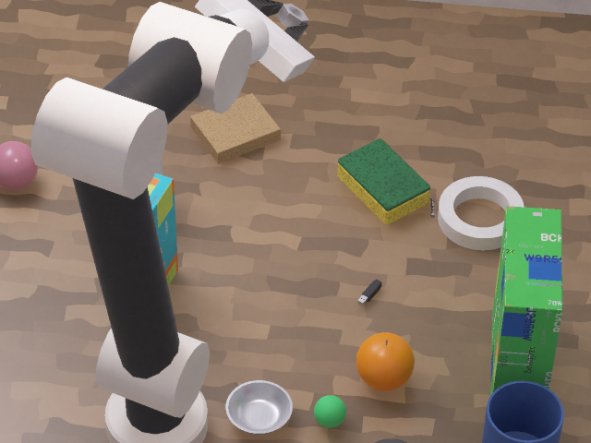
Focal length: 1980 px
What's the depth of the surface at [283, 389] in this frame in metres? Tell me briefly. Approximately 2.45 meters.
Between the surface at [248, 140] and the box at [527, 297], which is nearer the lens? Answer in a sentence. The box at [527, 297] is nearer.
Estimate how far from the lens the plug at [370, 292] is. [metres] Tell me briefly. About 2.58 meters from the camera.
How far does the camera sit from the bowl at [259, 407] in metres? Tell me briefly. 2.46 meters or so.
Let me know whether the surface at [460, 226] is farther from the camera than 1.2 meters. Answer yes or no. yes
